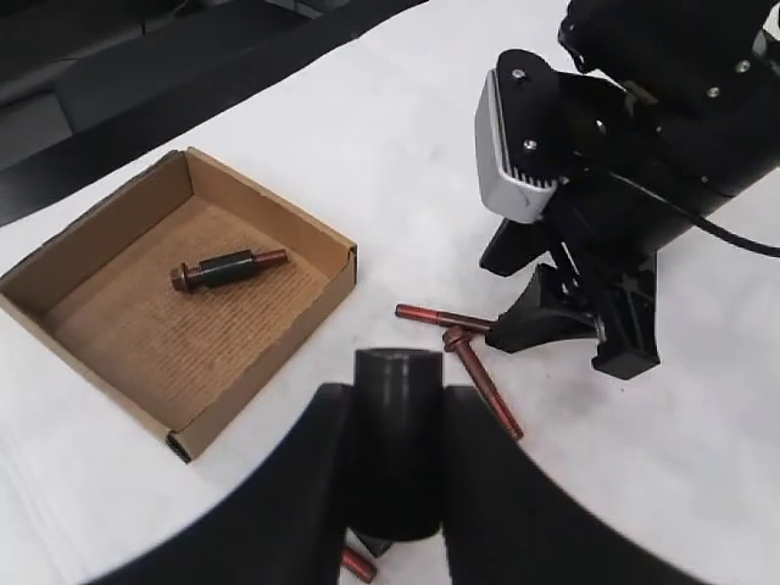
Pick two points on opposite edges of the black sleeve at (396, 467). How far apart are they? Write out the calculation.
Actual span ≈ 3.2 cm
Edge pixels: (393, 541), (401, 349)
Apparent span = √((401 - 393)² + (541 - 349)²) = 192 px
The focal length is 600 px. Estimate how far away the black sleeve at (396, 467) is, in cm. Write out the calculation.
Depth = focal length · actual span / apparent span = 600 · 3.2 / 192 = 10.0 cm
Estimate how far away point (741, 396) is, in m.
0.351
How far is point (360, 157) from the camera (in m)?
0.471
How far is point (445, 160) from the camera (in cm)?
46.8
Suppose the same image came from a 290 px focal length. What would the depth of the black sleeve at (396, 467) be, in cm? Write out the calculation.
Depth = focal length · actual span / apparent span = 290 · 3.2 / 192 = 4.8 cm
